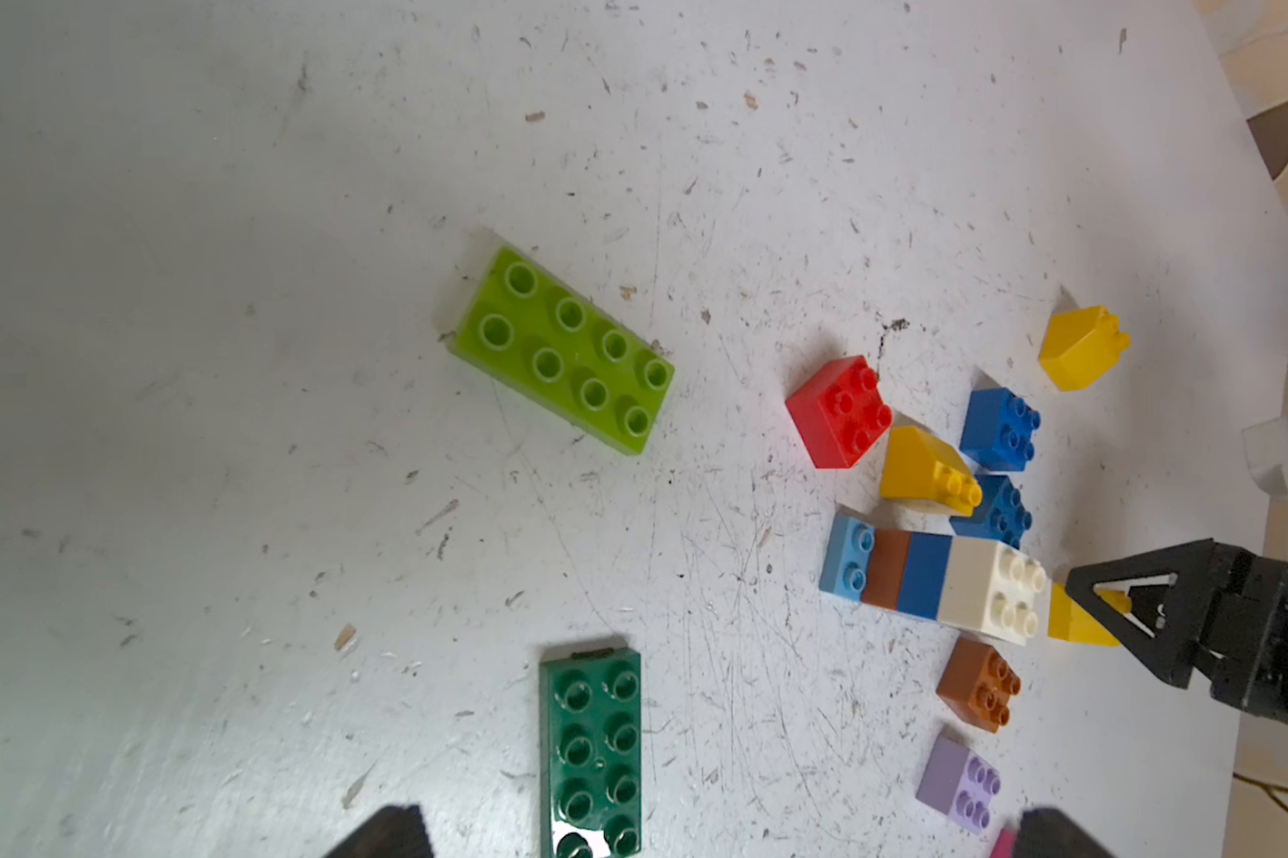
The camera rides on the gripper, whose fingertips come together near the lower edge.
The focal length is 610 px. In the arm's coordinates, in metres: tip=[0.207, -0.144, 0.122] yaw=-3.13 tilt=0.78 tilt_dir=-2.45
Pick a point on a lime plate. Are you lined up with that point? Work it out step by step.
Lime plate: pixel (563, 358)
Spot straight below the gripper: (498, 675)
Error right in the image ≈ 0.015 m
Error up in the image ≈ 0.089 m
Image right, in the arm's axes = (cos(yaw), sin(yaw)) = (cos(-3.13), sin(-3.13)) = (-1.000, -0.012)
Image up, in the arm's axes = (-sin(yaw), cos(yaw)) = (0.012, -1.000)
Move = error right · image right + error up · image up = 0.015 · (-1.000, -0.012) + 0.089 · (0.012, -1.000) = (-0.014, -0.089) m
Target = tip + move = (0.207, -0.144) + (-0.014, -0.089) = (0.193, -0.233) m
Distance to move = √((-0.014)² + (-0.089)²) = 0.090 m
Lined up (within 0.02 m)? 0.090 ≥ 0.02, so no
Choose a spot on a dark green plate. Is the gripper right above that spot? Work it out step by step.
Dark green plate: pixel (591, 763)
Spot straight below the gripper: (498, 675)
Error right in the image ≈ 0.026 m
Error up in the image ≈ -0.028 m
Image right, in the arm's axes = (cos(yaw), sin(yaw)) = (cos(-3.13), sin(-3.13)) = (-1.000, -0.012)
Image up, in the arm's axes = (-sin(yaw), cos(yaw)) = (0.012, -1.000)
Move = error right · image right + error up · image up = 0.026 · (-1.000, -0.012) + (-0.028) · (0.012, -1.000) = (-0.026, 0.028) m
Target = tip + move = (0.207, -0.144) + (-0.026, 0.028) = (0.181, -0.116) m
Distance to move = √((-0.026)² + 0.028²) = 0.038 m
Lined up (within 0.02 m)? 0.038 ≥ 0.02, so no
